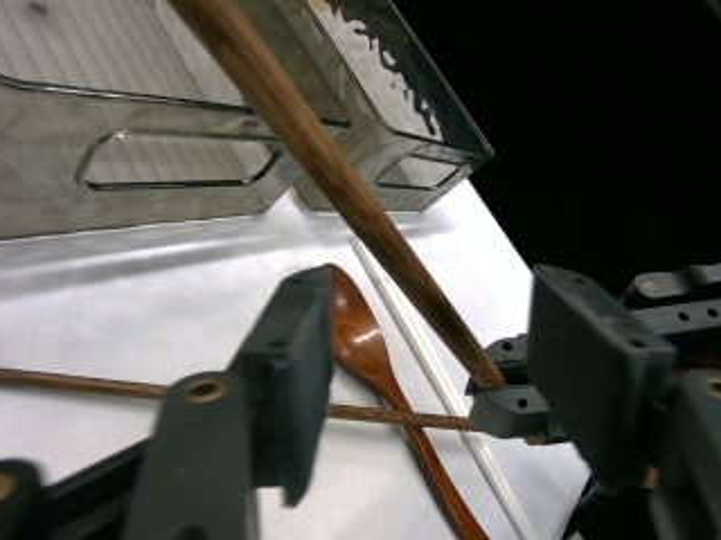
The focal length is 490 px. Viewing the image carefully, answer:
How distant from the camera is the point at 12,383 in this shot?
0.160 m

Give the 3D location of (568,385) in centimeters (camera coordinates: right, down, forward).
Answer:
(3.7, 2.1, 8.4)

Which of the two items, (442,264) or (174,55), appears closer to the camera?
(174,55)

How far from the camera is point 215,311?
0.224 m

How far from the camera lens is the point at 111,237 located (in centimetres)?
21.1

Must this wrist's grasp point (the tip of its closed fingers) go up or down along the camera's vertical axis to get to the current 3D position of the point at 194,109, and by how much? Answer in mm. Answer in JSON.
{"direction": "up", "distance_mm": 62}

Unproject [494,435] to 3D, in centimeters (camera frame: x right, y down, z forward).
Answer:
(4.0, 4.9, 14.1)

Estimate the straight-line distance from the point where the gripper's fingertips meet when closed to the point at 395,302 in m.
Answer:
0.207

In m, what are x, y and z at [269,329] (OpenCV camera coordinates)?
(-0.014, 0.009, 0.076)

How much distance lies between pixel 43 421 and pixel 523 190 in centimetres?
110.1

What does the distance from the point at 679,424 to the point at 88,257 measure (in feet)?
0.673

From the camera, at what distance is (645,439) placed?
0.232 ft

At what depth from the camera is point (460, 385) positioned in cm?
31.6

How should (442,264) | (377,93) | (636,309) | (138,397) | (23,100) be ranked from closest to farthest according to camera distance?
1. (23,100)
2. (636,309)
3. (138,397)
4. (442,264)
5. (377,93)

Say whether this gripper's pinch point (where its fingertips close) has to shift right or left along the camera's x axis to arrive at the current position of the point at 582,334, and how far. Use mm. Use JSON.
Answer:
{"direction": "right", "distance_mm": 20}

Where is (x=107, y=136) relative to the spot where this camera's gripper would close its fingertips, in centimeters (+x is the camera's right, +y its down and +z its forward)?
(-9.7, -5.0, 4.6)

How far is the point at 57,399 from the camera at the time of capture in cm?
16.6

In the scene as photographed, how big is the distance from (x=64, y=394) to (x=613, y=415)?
16.9cm

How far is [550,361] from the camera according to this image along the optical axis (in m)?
0.091

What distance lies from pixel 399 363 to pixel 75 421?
170 mm

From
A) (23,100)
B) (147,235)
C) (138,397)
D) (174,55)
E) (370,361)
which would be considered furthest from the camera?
(174,55)

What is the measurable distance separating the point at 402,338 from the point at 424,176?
118 millimetres

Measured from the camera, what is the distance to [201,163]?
0.220 m

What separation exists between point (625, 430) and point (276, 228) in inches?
9.21

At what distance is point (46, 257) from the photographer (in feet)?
0.620

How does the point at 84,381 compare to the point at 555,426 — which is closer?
the point at 555,426

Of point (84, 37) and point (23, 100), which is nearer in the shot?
point (23, 100)
